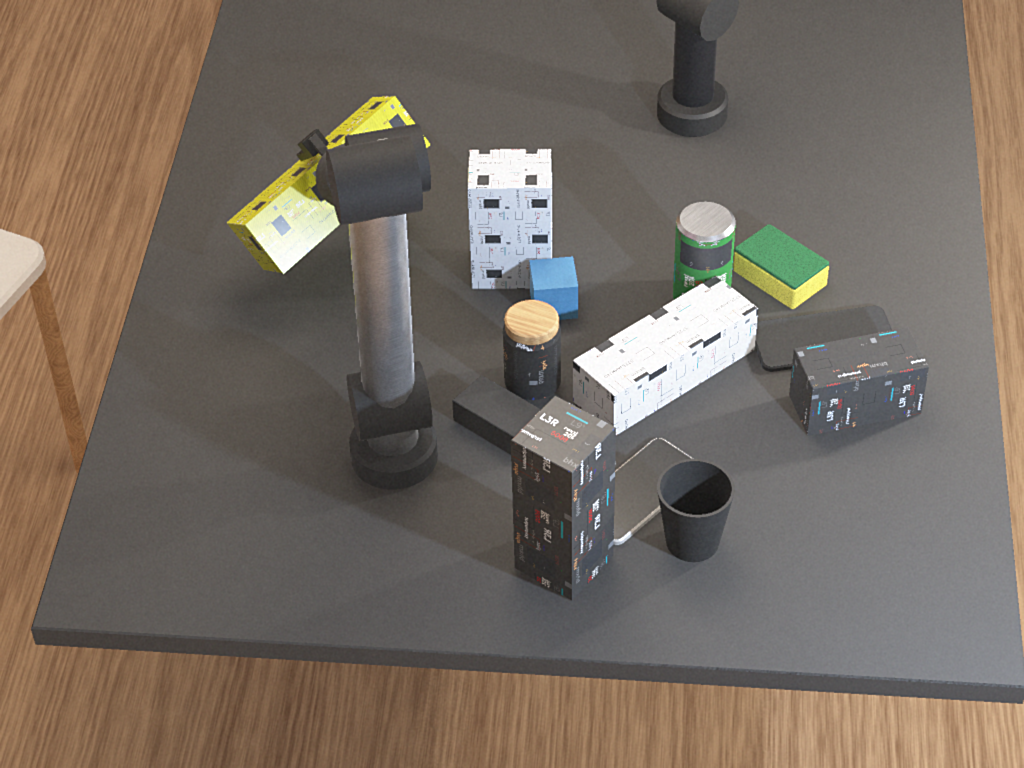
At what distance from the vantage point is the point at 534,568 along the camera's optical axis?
218.4 centimetres

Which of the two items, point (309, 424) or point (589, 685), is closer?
point (309, 424)

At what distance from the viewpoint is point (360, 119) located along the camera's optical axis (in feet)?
8.039

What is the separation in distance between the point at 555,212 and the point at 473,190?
22.0 centimetres

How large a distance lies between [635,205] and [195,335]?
21.76 inches

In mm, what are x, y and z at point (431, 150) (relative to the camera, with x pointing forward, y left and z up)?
(2673, 100, 290)

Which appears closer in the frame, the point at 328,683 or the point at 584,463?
the point at 584,463

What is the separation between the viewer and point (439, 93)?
108.31 inches

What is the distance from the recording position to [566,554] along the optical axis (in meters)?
2.130

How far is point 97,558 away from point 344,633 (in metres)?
0.281

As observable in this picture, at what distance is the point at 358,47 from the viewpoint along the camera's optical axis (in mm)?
2821

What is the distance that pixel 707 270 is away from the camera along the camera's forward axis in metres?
2.403

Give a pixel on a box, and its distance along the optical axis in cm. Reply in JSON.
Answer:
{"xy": [492, 412], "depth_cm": 231.6}

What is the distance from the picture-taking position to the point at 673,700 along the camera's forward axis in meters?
3.058

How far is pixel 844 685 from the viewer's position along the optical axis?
2117 mm

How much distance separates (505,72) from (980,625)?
1020 mm

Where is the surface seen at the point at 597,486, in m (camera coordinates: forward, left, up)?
(2.102, -0.084, -0.100)

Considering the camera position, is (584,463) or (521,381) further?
(521,381)
